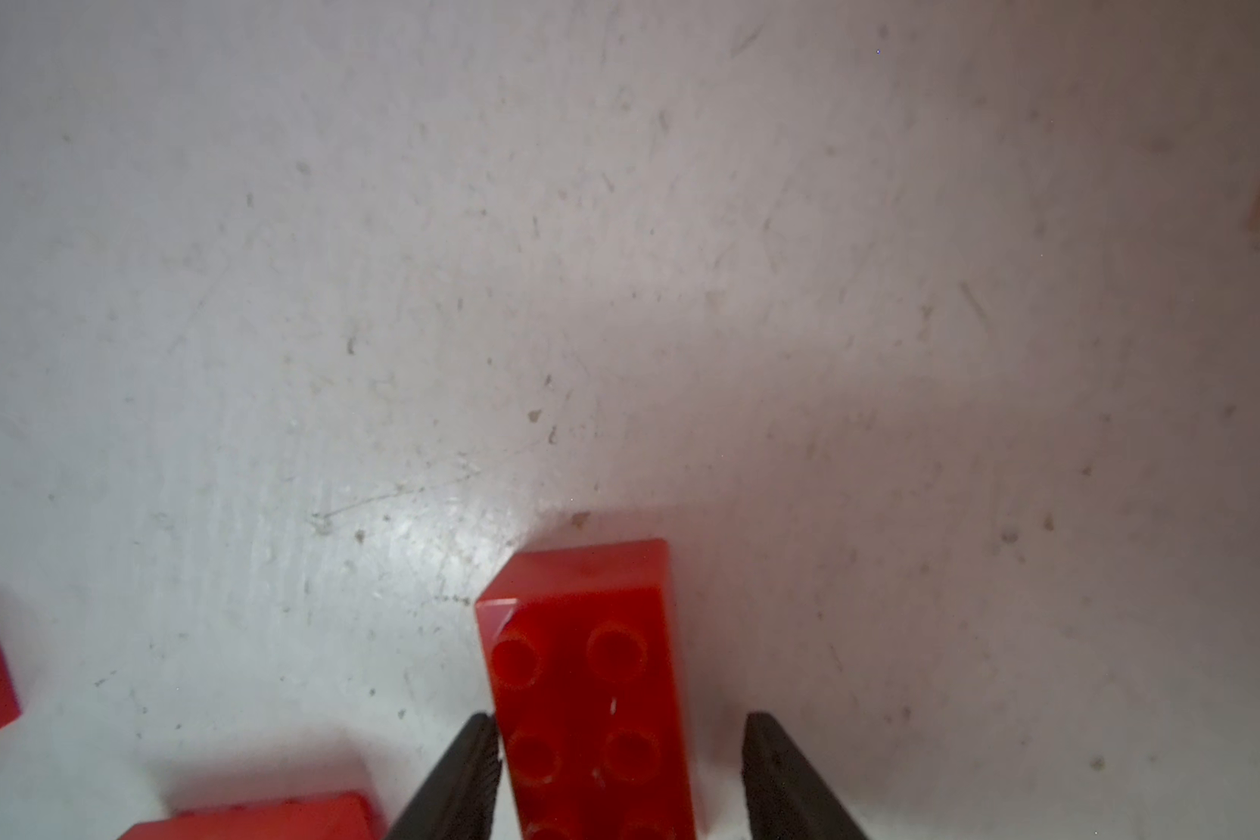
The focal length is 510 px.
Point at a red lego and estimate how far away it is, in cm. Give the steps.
Pixel: (574, 610)
Edges: (503, 741), (681, 723)
Size in pixels = √((681 − 503)² + (741 − 723)²) = 179 px
Physical size ≈ 2.9 cm
Distance = focal length × physical size / size in pixels = 510 × 2.9 / 179 = 8.3 cm
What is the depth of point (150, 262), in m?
0.099
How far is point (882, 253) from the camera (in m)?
0.082
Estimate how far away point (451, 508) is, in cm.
10.1
